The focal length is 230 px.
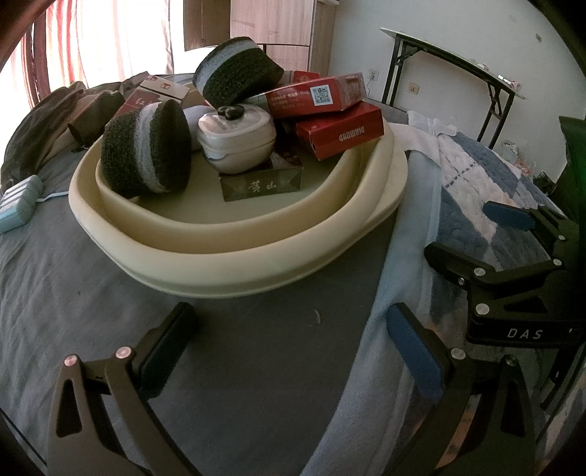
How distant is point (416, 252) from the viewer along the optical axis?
0.415ft

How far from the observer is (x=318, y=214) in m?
0.11

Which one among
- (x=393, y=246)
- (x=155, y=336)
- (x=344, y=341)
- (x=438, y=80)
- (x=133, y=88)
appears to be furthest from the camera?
(x=438, y=80)

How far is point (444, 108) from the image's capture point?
1252 mm

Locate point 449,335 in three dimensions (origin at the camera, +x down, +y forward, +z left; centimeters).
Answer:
(5.2, 9.1, -8.7)

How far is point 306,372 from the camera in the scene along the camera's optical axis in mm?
92

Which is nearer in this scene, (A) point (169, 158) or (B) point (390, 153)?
(A) point (169, 158)

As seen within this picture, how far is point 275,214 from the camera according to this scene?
0.10 m

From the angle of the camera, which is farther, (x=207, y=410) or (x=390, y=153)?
(x=390, y=153)

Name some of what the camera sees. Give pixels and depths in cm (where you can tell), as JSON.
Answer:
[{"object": "cream oval basin", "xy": [235, 255], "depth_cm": 8.3}, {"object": "small lidded cream pot", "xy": [238, 135], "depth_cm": 10.3}, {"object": "dark flat box", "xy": [262, 185], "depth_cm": 12.9}, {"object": "pale blue case", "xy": [18, 201]}]

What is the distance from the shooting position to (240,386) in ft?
0.28

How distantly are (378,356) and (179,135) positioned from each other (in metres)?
0.17

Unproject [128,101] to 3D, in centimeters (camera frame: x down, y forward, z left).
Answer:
(-12.6, 13.4, 14.6)

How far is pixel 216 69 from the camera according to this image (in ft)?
0.39

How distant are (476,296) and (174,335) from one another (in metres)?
0.14

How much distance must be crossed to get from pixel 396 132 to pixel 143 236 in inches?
9.81

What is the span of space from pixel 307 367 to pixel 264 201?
9.5 cm

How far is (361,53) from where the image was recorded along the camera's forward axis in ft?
4.19
